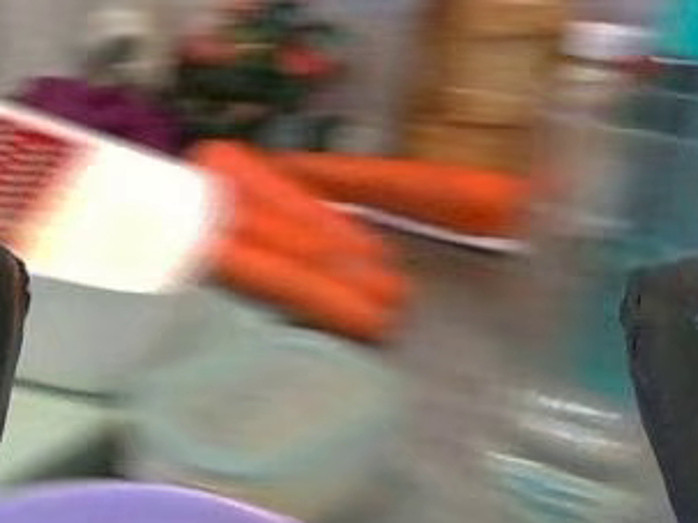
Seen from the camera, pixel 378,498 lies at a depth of 34.7 cm.
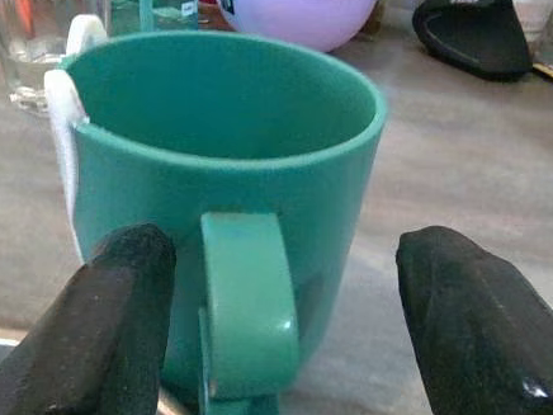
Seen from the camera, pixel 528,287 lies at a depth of 7.0 cm.
